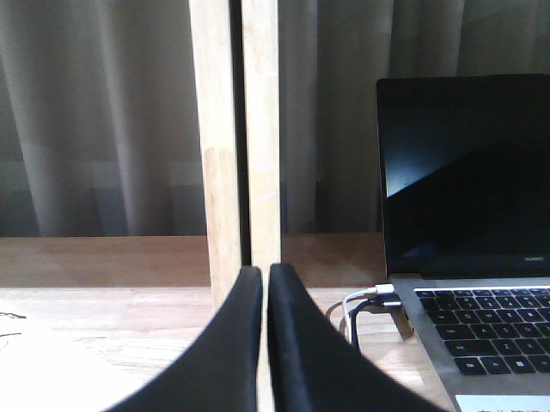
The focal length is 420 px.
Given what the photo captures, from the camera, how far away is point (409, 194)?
0.451 m

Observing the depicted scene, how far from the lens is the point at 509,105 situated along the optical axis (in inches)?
18.25

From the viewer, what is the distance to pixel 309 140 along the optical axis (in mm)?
597

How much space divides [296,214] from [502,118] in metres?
0.292

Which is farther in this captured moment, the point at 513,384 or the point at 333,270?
the point at 333,270

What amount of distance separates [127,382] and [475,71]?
0.547 meters

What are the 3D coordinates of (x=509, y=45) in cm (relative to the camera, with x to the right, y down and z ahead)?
(31.9, -18.8, 56.4)

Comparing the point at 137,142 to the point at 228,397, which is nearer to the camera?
the point at 228,397

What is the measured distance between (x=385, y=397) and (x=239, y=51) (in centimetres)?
19.2

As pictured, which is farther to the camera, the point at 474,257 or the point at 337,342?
the point at 474,257

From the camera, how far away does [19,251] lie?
55.2 cm

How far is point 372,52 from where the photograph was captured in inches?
22.26

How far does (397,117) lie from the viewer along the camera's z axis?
0.463 metres

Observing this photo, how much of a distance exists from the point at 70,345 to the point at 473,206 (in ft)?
1.351

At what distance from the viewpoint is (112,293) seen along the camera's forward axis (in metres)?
0.450

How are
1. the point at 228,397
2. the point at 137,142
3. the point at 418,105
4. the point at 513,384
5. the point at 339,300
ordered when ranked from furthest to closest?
the point at 137,142
the point at 418,105
the point at 339,300
the point at 513,384
the point at 228,397

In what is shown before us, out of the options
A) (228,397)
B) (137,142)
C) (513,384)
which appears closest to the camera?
(228,397)

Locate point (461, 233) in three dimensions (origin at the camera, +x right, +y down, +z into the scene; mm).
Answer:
(203, 46, 447)

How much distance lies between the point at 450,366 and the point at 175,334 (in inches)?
8.96

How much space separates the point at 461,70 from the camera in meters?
0.571

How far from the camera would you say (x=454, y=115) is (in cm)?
46.2

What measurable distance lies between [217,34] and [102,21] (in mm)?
422

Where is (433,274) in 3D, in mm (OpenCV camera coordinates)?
(172, 88, 441)
